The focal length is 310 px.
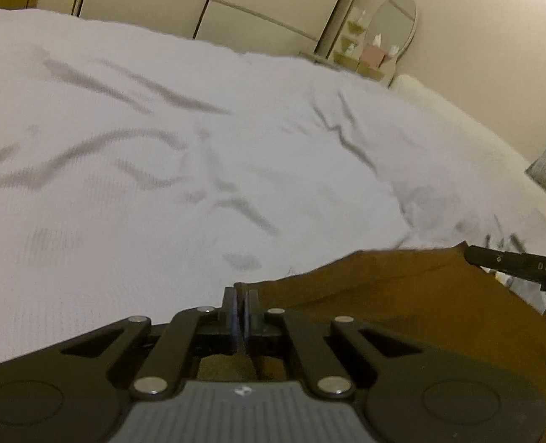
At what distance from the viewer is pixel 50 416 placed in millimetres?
41

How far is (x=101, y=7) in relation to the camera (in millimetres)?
1631

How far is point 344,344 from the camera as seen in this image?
0.082 meters

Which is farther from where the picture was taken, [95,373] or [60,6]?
[60,6]

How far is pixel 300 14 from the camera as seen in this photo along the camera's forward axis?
2.325 meters

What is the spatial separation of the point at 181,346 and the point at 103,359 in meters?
0.021

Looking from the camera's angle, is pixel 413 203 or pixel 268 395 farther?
pixel 413 203

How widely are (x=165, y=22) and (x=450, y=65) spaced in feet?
6.673

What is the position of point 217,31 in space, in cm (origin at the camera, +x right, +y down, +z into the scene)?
(-42.5, -155.2, 217.4)

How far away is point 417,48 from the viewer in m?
1.706

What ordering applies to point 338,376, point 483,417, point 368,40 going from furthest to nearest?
point 368,40, point 338,376, point 483,417

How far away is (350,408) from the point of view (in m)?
0.054

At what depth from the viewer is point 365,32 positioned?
87.21 inches

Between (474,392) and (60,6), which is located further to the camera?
(60,6)

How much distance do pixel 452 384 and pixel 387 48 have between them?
248.2cm

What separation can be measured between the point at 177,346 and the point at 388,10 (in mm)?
2746

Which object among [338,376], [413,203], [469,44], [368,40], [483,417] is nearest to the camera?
[483,417]

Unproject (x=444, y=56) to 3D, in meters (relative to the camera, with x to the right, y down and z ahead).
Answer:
(1.075, -1.011, 1.514)

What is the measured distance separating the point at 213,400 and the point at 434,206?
0.515 metres

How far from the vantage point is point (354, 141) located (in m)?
0.603

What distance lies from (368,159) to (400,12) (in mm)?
2129

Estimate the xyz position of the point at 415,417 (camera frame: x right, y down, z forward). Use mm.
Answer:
(29, 39, 49)

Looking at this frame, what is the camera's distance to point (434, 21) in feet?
5.125
